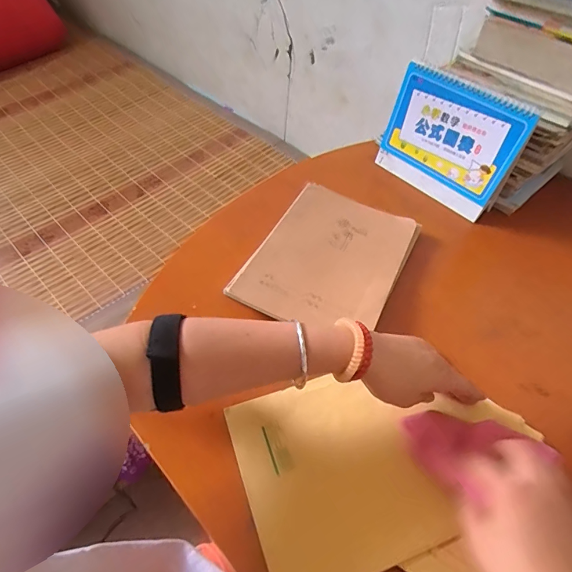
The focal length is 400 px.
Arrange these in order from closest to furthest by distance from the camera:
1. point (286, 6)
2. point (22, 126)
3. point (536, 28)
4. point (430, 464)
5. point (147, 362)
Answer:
1. point (147, 362)
2. point (430, 464)
3. point (536, 28)
4. point (286, 6)
5. point (22, 126)

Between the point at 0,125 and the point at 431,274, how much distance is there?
1.224 m

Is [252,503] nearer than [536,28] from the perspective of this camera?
Yes

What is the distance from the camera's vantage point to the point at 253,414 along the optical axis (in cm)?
41.9

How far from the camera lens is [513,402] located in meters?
0.460

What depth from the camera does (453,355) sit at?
0.489 m

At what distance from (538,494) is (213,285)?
0.465 metres

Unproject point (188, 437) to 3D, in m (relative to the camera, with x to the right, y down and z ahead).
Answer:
(-0.099, 0.153, 0.408)

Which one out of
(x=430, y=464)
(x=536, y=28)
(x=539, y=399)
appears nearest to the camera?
(x=430, y=464)

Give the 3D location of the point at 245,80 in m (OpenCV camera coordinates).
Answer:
(-0.133, -0.664, 1.303)

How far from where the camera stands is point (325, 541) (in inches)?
13.69

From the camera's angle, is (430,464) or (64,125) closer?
(430,464)

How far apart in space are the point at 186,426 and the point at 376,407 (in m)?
0.197

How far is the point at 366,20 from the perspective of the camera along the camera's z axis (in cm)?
90.5

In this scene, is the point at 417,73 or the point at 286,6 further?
the point at 286,6

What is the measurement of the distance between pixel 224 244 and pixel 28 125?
2.976ft

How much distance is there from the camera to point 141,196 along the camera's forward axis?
1.063 metres

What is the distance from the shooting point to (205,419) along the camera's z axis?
41.7 cm

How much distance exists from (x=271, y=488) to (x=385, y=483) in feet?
0.351

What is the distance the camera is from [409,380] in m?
0.362

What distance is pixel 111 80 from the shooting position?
135.1cm

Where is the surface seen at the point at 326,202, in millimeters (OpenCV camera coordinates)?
(63, -129, 621)

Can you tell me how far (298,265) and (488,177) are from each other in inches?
12.79
